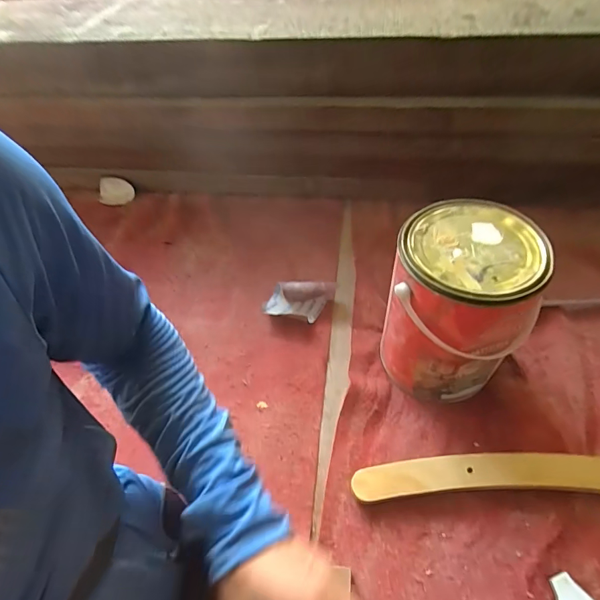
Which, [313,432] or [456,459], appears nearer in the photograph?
[456,459]

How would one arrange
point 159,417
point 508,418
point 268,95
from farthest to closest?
point 268,95 → point 508,418 → point 159,417

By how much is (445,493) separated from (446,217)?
36.5 cm

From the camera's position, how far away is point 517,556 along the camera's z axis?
0.475 m

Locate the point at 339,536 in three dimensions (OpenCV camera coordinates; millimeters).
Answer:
(50, 300, 500)

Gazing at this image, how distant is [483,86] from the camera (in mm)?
742

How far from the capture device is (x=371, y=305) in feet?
2.311

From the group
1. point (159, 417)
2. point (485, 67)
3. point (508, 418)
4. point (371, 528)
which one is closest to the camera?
point (159, 417)

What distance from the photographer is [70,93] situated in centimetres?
79.0

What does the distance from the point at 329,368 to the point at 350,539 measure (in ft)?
0.794

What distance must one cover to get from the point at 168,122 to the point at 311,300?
45.7 cm

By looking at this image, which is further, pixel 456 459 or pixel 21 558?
pixel 456 459

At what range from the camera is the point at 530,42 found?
2.160 ft

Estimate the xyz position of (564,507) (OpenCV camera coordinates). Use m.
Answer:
(0.337, 0.264, 0.502)

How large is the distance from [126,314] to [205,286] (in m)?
0.463

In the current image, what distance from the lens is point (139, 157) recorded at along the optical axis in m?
0.933

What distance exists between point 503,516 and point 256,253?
2.017 ft

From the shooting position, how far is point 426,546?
1.610 feet

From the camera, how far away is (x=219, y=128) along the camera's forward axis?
0.799 metres

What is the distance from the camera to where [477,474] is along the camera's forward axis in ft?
1.673

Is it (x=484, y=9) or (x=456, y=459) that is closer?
(x=456, y=459)

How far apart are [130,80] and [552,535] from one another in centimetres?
97.6

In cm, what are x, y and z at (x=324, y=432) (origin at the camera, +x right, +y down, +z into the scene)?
(3.6, 19.8, 58.9)
